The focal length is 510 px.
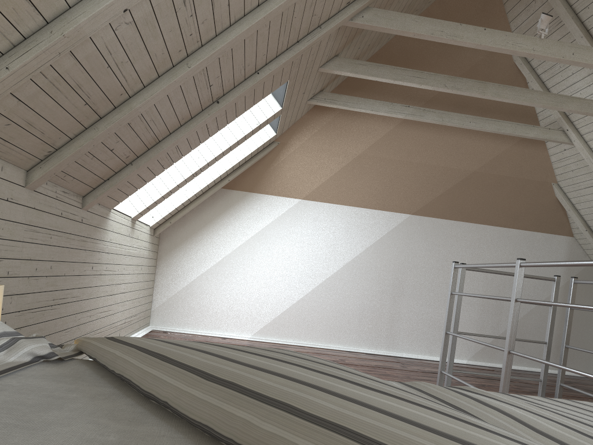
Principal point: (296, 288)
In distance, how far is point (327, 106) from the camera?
3.73 meters

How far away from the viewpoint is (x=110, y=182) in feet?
7.66

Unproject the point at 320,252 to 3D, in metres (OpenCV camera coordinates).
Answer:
(0.21, -0.32, 4.55)

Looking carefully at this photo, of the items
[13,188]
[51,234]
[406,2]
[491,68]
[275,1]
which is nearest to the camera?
[13,188]

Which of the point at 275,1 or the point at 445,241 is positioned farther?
the point at 445,241

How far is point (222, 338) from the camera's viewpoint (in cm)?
439

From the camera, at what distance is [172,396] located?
51 cm

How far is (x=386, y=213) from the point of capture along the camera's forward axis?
4.60 metres

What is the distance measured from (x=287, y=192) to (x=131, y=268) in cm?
161

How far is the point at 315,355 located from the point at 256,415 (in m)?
3.70

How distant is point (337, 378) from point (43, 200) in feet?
5.75

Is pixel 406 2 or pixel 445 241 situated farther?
pixel 445 241

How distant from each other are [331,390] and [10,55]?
1.15m

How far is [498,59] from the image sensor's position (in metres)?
3.81

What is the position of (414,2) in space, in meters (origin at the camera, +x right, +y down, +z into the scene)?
(0.74, -1.80, 3.20)

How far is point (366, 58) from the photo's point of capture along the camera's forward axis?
3.74 m

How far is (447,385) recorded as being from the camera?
328 cm

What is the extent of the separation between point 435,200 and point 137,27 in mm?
3554

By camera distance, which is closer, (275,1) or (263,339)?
(275,1)

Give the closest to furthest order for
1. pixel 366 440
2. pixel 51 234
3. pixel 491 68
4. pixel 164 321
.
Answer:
1. pixel 366 440
2. pixel 51 234
3. pixel 491 68
4. pixel 164 321

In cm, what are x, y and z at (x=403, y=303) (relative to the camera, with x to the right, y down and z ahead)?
(98, 14, 465)

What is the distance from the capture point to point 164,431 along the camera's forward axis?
483mm

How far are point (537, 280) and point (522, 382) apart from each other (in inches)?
47.3
